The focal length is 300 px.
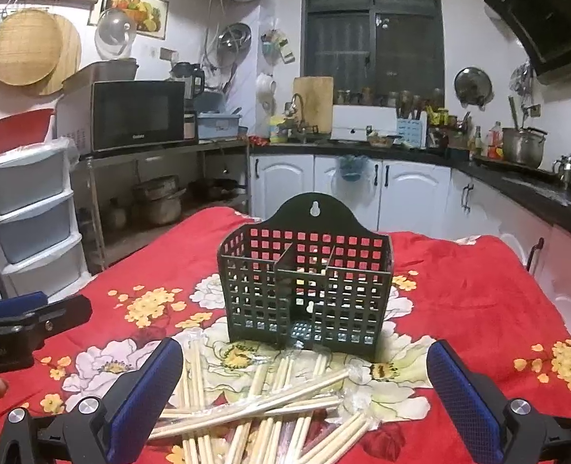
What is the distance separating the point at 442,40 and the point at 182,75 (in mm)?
1858

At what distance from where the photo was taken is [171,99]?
41.30 inches

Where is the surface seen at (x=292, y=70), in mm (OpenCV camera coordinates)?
(35, -1316, 2184)

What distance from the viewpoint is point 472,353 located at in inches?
10.61

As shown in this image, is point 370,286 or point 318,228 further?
point 318,228

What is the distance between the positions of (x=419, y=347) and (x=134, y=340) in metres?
0.34

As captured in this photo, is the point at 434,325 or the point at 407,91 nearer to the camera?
the point at 434,325

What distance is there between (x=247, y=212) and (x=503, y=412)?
6.448 feet

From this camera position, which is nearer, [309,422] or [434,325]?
[309,422]

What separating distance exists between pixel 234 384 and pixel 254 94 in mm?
2150

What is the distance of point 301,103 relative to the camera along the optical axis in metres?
2.08

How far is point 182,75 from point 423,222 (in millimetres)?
1555

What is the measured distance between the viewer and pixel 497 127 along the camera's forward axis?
1437 mm

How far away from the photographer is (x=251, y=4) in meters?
1.82

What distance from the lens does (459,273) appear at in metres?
0.45

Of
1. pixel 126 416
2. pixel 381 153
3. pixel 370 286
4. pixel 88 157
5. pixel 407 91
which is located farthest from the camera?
pixel 407 91

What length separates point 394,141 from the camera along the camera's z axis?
2.00 metres

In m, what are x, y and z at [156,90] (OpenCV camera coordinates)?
(-0.500, -0.551, 0.991)

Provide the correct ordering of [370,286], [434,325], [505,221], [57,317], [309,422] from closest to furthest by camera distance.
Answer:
[57,317]
[309,422]
[370,286]
[434,325]
[505,221]

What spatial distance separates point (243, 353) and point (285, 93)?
231.6 centimetres

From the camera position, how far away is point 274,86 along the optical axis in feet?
6.99

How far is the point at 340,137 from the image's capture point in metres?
2.21

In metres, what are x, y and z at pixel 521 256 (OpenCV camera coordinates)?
(0.562, 0.045, 0.552)
